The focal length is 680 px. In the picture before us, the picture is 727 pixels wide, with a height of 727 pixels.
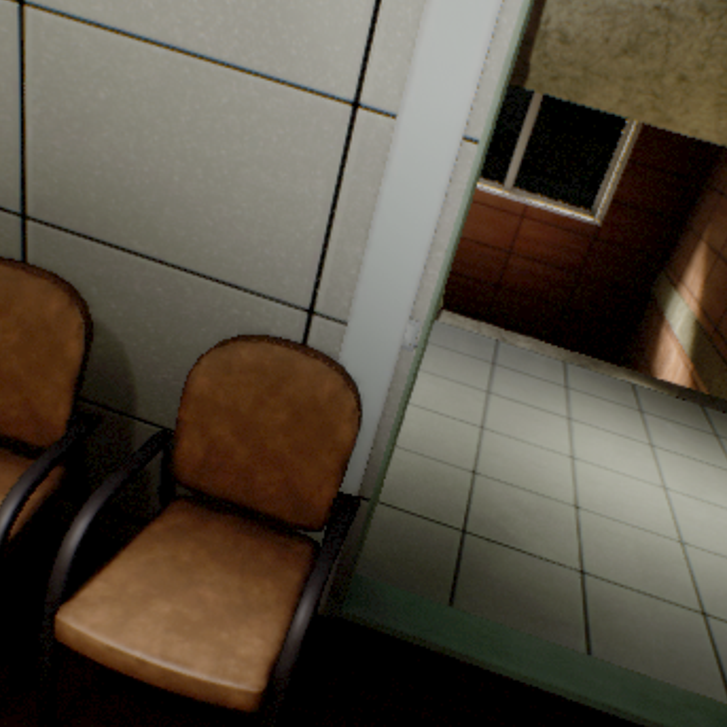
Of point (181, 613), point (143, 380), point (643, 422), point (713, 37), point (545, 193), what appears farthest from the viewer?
point (545, 193)

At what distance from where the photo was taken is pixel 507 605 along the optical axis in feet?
7.74

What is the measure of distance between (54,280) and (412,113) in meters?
0.93

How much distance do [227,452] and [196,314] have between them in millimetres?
405

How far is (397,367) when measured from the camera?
5.83ft

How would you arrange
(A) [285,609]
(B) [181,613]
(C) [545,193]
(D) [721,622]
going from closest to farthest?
(B) [181,613] < (A) [285,609] < (D) [721,622] < (C) [545,193]

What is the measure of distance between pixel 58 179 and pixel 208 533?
0.98 m

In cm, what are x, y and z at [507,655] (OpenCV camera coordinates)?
(47, 96, 209)

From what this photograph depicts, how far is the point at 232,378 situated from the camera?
1.67 meters

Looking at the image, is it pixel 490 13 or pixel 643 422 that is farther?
pixel 643 422

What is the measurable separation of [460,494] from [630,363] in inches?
274

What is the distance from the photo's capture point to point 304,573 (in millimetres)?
1612

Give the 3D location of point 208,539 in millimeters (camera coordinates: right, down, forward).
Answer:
(-383, 442, 1630)

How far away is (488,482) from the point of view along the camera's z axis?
3.12 meters

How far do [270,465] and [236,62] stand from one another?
922 millimetres

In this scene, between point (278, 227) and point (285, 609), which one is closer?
point (285, 609)

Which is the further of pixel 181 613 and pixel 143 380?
pixel 143 380

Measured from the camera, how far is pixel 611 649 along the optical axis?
7.46ft

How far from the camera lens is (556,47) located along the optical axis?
6.21m

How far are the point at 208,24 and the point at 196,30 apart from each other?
34 mm

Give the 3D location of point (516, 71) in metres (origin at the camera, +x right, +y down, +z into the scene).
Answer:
(1.40, -2.62, 6.67)

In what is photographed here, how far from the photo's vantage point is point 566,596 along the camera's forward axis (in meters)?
2.48

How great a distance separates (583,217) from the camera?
9328mm
